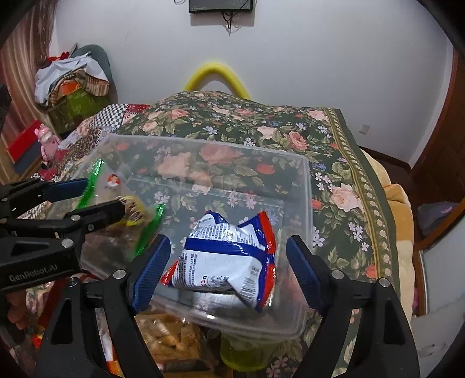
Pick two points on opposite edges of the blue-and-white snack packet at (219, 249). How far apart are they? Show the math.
True size: about 7.7 cm
Endpoints: (185, 240), (275, 264)
Apparent size = sqrt((275 - 185)^2 + (264 - 240)^2) = 93 px
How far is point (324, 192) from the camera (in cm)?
23.6
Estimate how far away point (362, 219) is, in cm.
19.5
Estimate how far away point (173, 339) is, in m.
0.099
